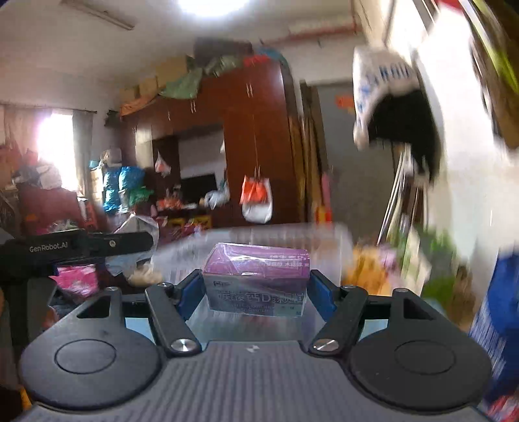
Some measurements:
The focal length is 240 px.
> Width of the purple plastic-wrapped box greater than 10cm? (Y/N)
N
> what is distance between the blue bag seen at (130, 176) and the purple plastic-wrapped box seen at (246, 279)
About 342cm
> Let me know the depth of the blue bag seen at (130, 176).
About 299cm
